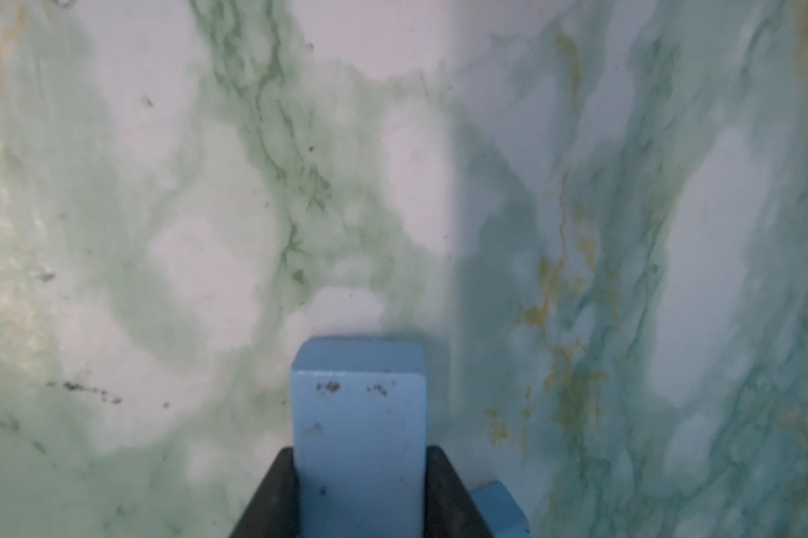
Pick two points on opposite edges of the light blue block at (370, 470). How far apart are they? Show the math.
Physical size ≈ 2.7 cm
Opposite edges: (297, 470), (424, 470)
Apparent size = 424 − 297 = 127 px
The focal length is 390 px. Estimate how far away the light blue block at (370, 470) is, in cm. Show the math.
Distance from the camera = focal length × physical size / apparent size = 390 × 2.7 / 127 = 8.3 cm
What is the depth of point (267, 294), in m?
0.094
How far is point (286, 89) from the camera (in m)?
0.085
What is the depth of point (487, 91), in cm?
9.7
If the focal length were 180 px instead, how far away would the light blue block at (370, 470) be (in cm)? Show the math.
Distance from the camera = focal length × physical size / apparent size = 180 × 2.7 / 127 = 3.8 cm
